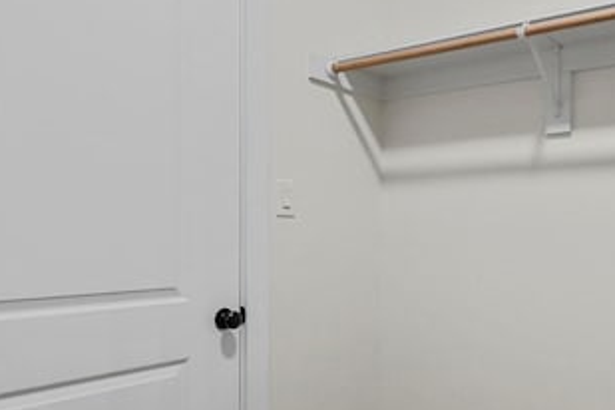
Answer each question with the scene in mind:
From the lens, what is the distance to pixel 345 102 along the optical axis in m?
2.22

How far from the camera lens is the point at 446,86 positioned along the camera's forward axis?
7.10ft

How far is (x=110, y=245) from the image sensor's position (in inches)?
63.7

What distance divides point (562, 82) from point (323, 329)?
3.61 ft

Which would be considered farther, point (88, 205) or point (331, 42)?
point (331, 42)

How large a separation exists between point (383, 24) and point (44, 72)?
1261 millimetres

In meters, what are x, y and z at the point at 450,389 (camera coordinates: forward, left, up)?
(2.14, -0.50, -0.64)

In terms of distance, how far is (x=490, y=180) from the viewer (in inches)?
80.3

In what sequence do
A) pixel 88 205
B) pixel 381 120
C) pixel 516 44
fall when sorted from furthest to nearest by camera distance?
pixel 381 120 → pixel 516 44 → pixel 88 205

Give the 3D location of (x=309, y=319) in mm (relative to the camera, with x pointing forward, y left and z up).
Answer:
(2064, -16, -367)

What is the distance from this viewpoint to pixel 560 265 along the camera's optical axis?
6.11 feet

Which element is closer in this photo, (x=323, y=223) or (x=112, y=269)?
(x=112, y=269)

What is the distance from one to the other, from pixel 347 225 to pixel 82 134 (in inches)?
36.3

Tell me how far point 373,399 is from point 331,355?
0.32 metres

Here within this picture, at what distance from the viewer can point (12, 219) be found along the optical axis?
4.83ft

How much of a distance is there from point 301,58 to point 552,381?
4.25ft

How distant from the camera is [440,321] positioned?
7.13 feet

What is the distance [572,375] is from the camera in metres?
1.83

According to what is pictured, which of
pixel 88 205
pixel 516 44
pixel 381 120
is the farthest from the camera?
pixel 381 120

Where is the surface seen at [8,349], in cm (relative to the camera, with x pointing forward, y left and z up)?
(147, 60, -30)

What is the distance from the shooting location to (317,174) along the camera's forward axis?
2.10m

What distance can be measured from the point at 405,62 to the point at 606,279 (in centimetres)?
97

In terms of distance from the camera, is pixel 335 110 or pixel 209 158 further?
pixel 335 110
